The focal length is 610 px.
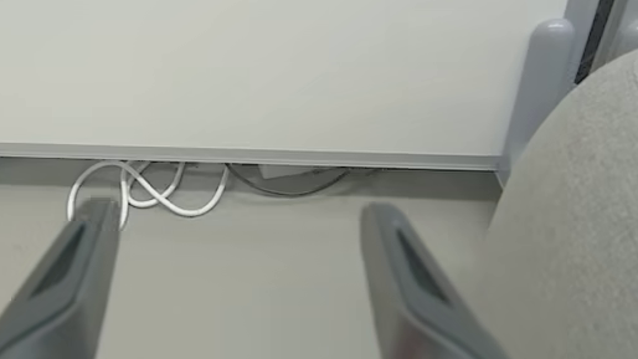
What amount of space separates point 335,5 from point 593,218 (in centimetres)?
37.8

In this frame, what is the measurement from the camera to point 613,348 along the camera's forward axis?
251 mm

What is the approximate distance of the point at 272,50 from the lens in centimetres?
63.3

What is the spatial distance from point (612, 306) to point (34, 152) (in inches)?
25.96

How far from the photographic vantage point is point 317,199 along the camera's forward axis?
0.766 meters

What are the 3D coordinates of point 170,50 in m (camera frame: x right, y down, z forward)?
(-0.158, -0.137, 0.634)

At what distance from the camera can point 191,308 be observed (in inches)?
24.37

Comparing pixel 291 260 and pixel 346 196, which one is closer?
pixel 291 260

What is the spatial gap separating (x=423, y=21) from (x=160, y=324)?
1.318 feet

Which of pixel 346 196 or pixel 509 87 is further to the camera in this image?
pixel 346 196

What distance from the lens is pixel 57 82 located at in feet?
2.155

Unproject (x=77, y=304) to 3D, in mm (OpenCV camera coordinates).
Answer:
(-32, 17, 77)

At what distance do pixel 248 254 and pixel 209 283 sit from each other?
6.1cm

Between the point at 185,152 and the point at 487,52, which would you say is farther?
the point at 185,152

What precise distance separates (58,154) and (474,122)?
49.0 centimetres

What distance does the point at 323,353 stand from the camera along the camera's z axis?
58.6cm

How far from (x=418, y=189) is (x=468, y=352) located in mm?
719

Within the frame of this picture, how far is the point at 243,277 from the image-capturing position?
657 mm

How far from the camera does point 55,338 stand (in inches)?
2.91

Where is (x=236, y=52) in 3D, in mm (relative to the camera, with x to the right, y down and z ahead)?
(-88, -133, 635)

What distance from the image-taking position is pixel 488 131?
2.275 ft
